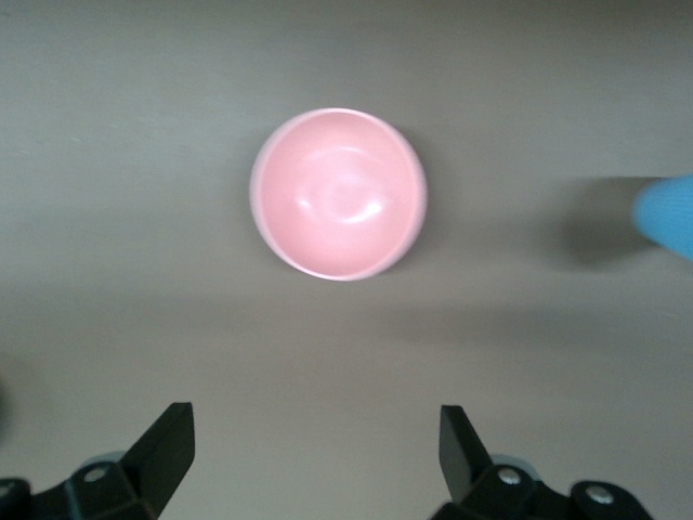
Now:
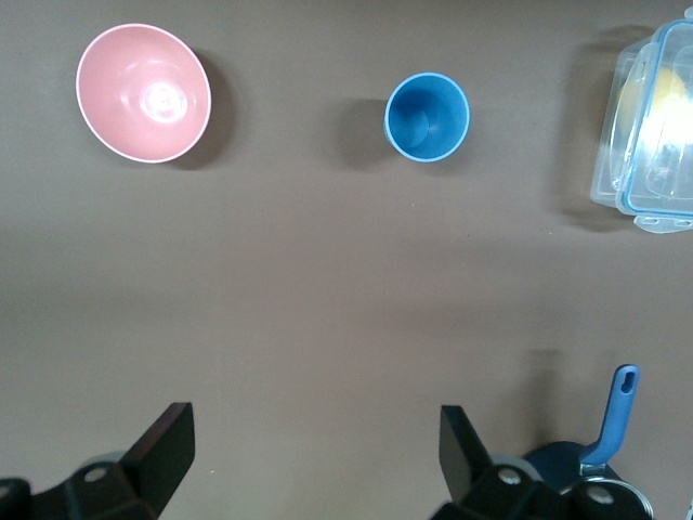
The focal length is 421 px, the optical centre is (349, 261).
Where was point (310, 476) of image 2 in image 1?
out of view
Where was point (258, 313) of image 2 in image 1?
hidden
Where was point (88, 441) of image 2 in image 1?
out of view
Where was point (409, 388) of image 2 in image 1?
out of view
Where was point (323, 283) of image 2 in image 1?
[534, 411]
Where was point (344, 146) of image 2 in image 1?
[576, 240]
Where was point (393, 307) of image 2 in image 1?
[628, 444]
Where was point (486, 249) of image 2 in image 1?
out of view
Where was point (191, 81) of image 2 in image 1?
[384, 170]
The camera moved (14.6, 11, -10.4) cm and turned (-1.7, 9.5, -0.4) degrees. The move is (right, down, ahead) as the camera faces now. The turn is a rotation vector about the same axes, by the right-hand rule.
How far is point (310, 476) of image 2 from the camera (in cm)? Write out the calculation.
In image 1: out of view, so can't triangulate
Estimated depth ≈ 62.2 cm
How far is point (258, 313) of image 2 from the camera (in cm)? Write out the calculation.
In image 1: hidden, so can't triangulate
Estimated depth ≈ 55.1 cm
